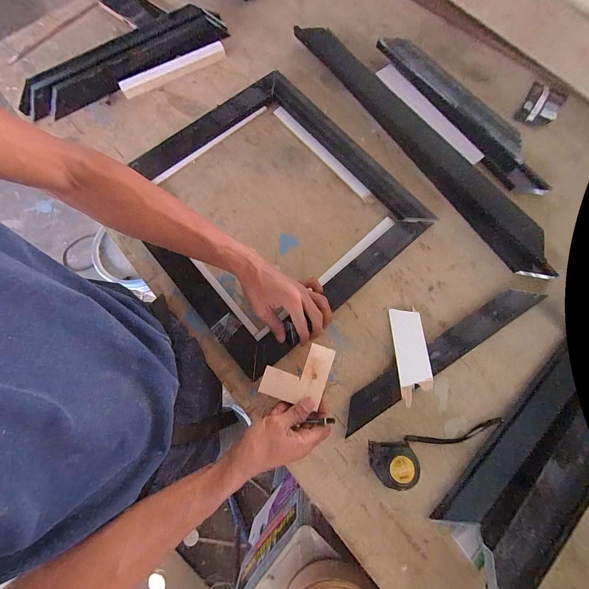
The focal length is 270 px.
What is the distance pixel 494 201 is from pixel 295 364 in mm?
427

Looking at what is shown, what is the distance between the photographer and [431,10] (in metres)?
0.543

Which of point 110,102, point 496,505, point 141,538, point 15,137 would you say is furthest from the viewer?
point 110,102

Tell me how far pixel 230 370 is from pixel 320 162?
0.422 meters

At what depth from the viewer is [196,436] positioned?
0.396 meters

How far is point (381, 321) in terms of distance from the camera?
1.550 ft

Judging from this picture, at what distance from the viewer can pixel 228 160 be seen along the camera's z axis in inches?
21.38

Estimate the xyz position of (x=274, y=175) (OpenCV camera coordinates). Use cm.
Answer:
(-3.9, -23.2, 53.3)

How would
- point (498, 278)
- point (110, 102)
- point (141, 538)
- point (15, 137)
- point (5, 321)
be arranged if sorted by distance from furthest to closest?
point (110, 102) → point (498, 278) → point (141, 538) → point (15, 137) → point (5, 321)

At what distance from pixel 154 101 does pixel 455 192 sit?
24.43 inches

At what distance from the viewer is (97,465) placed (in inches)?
10.48

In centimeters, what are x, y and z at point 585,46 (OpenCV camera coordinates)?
(53.2, -45.3, 50.0)

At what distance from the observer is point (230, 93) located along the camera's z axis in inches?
22.05

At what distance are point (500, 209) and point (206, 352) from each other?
1.777 feet

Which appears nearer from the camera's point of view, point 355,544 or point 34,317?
point 34,317

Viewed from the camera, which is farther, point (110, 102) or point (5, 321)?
point (110, 102)

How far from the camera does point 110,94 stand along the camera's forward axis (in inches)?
21.95

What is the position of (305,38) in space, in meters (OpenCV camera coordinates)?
(0.024, -0.540, 0.576)

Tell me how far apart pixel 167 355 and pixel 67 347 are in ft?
0.371

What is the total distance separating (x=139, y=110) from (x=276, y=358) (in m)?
0.564

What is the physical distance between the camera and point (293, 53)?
1.901 feet

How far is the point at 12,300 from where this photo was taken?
0.207m

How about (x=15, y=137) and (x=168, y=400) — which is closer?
(x=15, y=137)
